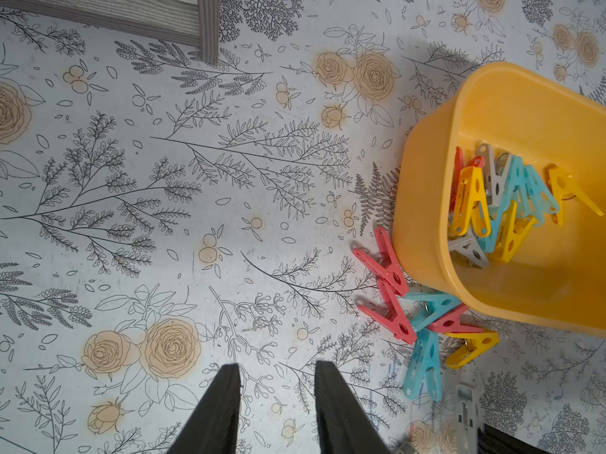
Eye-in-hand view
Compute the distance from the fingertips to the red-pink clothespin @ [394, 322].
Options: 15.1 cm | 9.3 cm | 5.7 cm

15.1 cm

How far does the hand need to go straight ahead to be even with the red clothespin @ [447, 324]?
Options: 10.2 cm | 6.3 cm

10.2 cm

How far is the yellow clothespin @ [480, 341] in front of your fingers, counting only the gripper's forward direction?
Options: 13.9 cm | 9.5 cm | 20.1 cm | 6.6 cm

9.5 cm

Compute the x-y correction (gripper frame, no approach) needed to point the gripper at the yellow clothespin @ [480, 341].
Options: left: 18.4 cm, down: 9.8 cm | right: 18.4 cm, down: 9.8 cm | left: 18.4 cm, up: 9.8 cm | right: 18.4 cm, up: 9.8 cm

right: 18.4 cm, down: 9.8 cm

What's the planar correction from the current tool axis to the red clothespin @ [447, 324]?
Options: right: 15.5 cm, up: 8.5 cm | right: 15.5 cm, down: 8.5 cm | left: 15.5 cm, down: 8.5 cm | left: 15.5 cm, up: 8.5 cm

right: 15.5 cm, down: 8.5 cm

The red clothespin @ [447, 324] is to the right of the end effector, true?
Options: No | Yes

Yes

